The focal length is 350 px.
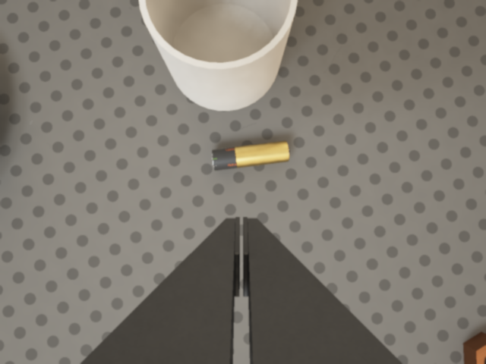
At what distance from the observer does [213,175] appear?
0.24 m

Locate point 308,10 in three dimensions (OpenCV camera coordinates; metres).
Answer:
(0.047, -0.122, 0.251)

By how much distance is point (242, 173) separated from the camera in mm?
242

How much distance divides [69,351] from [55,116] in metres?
0.16

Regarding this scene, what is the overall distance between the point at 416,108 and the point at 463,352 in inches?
6.61

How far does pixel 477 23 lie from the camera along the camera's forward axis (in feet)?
0.82

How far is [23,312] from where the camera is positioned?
9.22 inches

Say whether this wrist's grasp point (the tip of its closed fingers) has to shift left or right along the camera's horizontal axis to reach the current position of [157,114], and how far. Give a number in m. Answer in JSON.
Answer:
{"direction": "left", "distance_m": 0.059}

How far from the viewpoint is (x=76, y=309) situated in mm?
235

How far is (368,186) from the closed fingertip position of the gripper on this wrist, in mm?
149

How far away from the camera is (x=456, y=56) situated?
0.819 ft

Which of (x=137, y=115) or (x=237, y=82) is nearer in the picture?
(x=237, y=82)

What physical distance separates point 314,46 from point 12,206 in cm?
23.5

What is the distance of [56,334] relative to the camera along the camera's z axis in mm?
234

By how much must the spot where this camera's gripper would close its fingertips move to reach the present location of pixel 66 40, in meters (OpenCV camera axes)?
(-0.122, -0.118, 0.124)

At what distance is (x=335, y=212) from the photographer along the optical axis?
241 millimetres

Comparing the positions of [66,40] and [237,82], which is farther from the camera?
[66,40]

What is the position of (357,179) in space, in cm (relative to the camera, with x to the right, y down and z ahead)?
(7.8, -0.1, 24.3)

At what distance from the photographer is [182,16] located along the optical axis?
0.777 ft

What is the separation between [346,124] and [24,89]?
224 mm

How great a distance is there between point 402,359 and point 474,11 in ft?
0.81

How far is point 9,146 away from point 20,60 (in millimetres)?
61

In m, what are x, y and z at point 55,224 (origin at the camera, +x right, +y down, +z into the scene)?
(-0.126, 0.028, 0.238)
